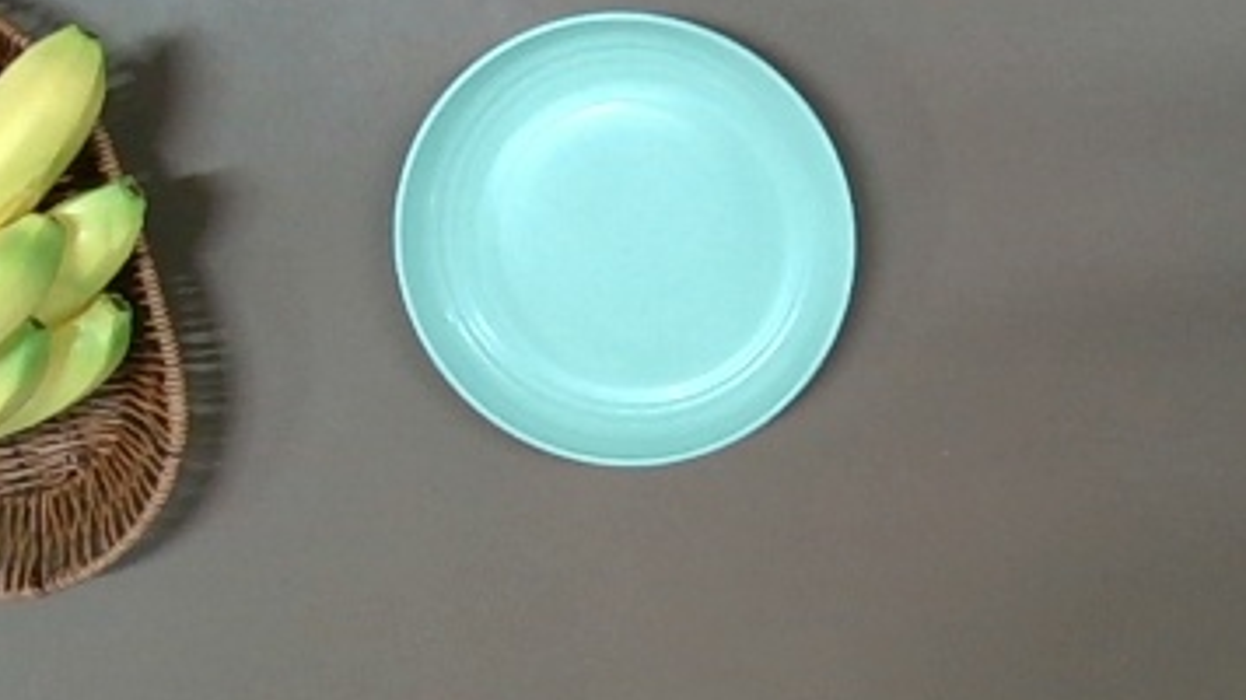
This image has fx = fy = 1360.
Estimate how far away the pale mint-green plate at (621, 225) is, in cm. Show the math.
Actual span ~ 19.6 cm
Edges: (397, 238), (852, 238)
Apparent span = 852 - 397 = 455 px
Distance from the camera = focal length * actual span / apparent span = 1360 * 19.6 / 455 = 58.6 cm
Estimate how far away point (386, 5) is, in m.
0.58
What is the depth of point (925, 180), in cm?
60.1
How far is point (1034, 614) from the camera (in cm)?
64.8
